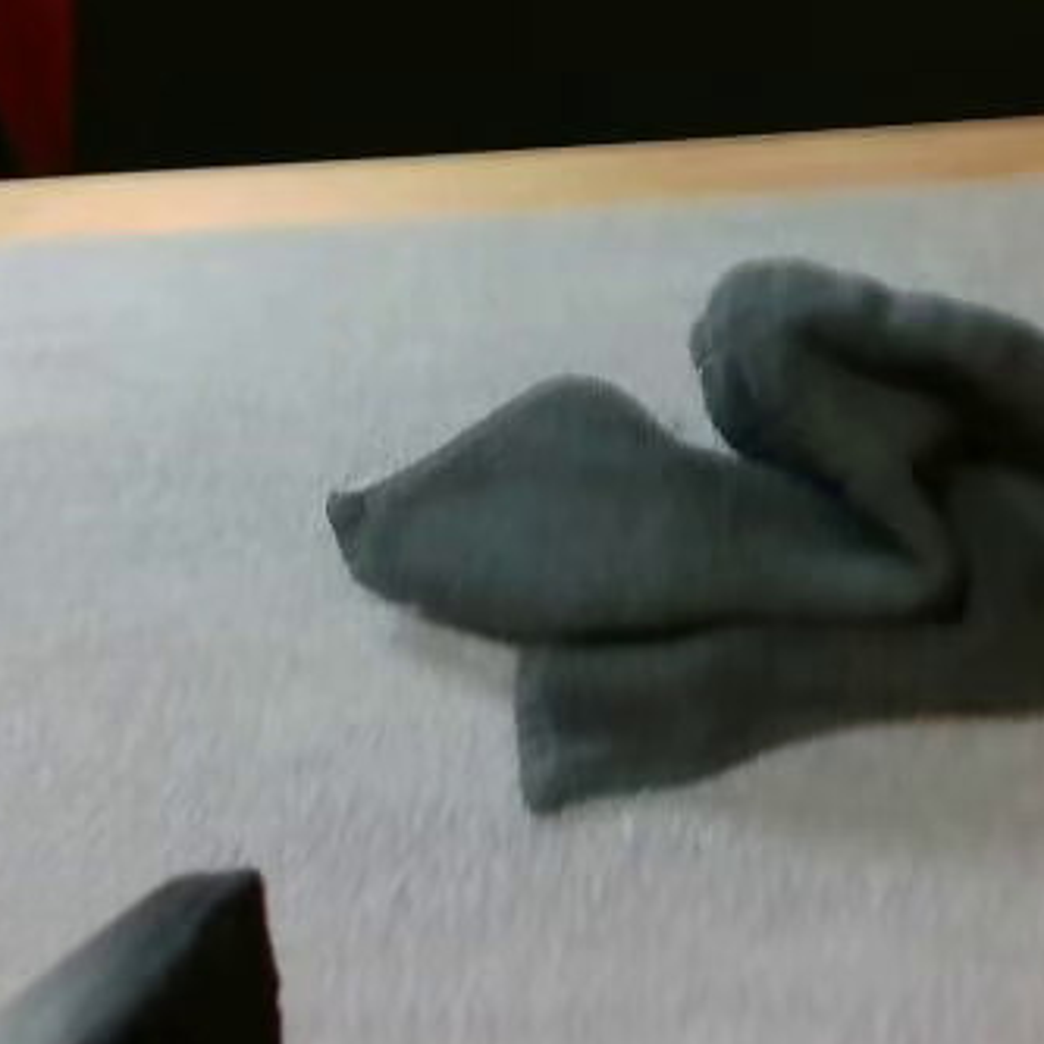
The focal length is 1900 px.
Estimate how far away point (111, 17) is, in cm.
140.1
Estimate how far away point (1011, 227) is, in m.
0.74
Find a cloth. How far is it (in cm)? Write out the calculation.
Position in the image: (957, 515)
Edge pixels: (700, 321), (922, 714)
Size in the image = √((922 − 700)² + (714 − 321)²) = 451 px
Actual size ≈ 12.9 cm
Depth = focal length × actual size ÷ size in the image = 1900 × 12.9 ÷ 451 = 54.3 cm
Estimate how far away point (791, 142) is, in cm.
82.5
